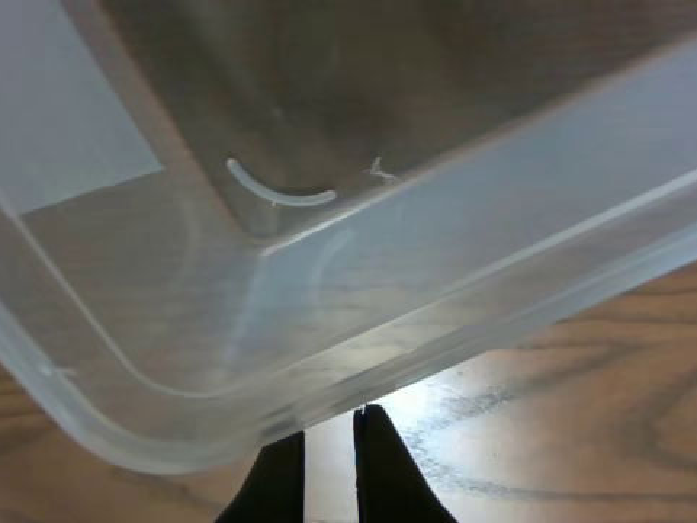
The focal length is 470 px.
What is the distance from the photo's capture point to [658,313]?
180 millimetres

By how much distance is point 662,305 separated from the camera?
17.9 cm

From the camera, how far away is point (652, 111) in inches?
6.29

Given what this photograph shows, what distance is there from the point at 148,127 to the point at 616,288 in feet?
0.585

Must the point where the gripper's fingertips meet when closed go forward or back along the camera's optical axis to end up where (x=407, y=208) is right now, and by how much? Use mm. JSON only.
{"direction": "forward", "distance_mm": 73}

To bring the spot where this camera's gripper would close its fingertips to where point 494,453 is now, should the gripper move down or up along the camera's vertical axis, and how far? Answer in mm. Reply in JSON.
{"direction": "down", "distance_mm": 48}

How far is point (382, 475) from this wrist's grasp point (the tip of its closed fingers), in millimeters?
30

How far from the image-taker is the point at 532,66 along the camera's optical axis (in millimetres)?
155

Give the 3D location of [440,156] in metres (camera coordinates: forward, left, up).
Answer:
(0.163, -0.032, 0.036)

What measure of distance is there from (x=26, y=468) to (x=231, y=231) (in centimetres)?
14.2

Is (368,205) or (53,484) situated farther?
(53,484)

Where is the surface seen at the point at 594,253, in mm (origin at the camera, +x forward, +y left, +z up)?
(173, -91, 3)

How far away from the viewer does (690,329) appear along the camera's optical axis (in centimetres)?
18.2

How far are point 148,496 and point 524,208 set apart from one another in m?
0.197

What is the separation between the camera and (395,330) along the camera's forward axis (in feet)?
0.589

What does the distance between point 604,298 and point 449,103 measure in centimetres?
9.4

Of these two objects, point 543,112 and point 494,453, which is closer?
point 543,112

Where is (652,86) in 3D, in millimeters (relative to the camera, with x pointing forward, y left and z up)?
(157, -103, 59)

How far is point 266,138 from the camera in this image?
6.34 inches

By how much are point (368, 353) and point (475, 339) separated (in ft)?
0.137

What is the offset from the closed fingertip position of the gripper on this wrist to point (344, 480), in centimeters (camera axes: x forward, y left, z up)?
(10.7, 0.1, -6.0)

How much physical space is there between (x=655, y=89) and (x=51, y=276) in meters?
0.224

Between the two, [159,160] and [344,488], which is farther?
[344,488]

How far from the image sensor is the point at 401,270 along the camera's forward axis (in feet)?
0.572

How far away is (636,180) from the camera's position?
0.546 ft
